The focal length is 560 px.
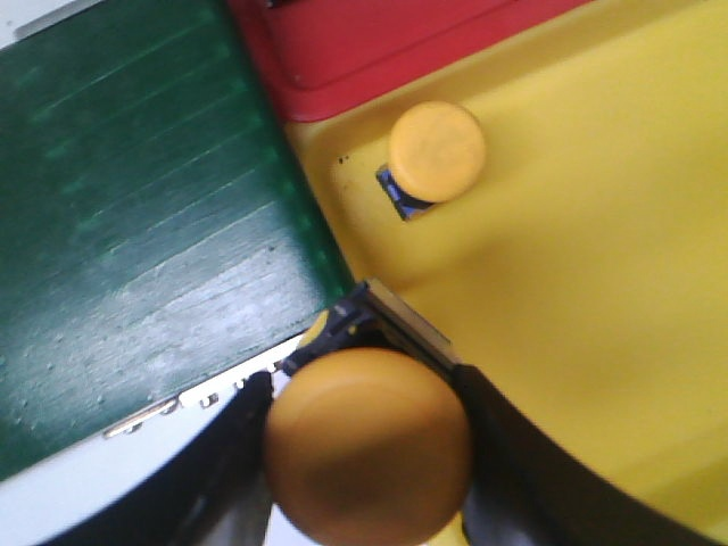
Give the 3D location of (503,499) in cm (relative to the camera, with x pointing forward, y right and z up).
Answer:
(7.9, 2.0, -3.3)

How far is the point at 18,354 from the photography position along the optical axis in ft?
0.723

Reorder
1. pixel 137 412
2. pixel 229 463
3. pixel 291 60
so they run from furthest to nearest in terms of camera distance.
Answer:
1. pixel 291 60
2. pixel 137 412
3. pixel 229 463

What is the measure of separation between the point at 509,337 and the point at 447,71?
0.135m

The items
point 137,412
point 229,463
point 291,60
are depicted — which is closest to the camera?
point 229,463

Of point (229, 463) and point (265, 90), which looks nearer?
point (229, 463)

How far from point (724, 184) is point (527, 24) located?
133mm

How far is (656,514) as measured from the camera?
0.216ft

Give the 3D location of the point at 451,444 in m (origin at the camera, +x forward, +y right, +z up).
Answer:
(0.094, 0.015, -0.031)

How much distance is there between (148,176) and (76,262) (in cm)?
4.3

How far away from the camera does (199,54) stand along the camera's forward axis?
0.731 ft

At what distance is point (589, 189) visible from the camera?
289mm

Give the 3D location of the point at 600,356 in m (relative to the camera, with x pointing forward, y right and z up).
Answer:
(0.287, 0.122, -0.049)

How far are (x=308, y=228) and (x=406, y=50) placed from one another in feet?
0.357

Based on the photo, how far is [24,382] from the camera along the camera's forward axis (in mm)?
220

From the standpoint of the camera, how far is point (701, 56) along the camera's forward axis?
11.44 inches

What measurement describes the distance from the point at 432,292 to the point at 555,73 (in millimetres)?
130

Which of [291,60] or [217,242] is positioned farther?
[291,60]

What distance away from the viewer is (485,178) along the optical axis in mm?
290

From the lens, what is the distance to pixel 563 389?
286mm

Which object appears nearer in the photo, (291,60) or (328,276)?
(328,276)

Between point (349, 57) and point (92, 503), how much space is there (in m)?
0.263

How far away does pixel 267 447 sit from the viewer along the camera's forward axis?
9.4 cm
